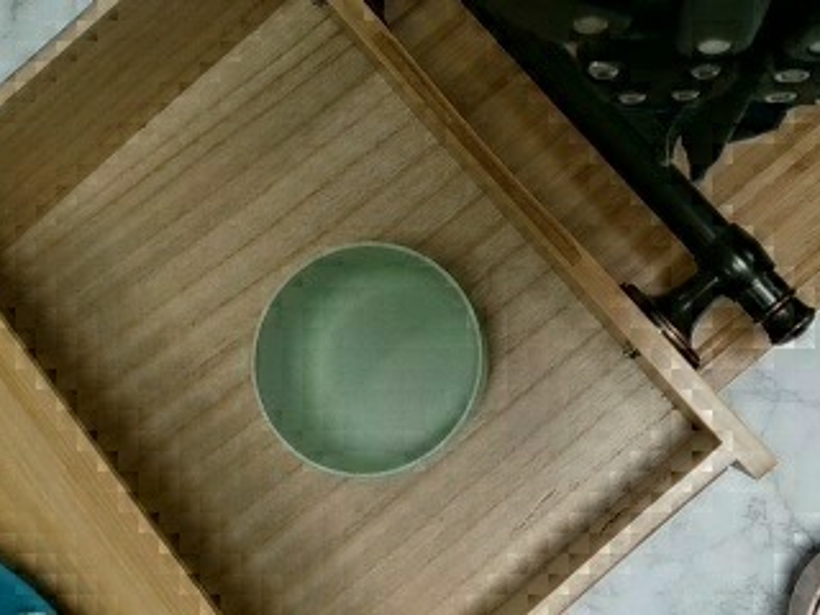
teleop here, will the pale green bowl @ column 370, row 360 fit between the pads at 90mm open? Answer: no
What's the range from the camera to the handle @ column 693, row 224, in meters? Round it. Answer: about 0.36m
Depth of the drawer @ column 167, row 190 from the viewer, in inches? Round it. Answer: about 18in
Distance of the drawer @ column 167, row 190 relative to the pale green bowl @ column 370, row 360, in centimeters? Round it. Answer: about 16cm
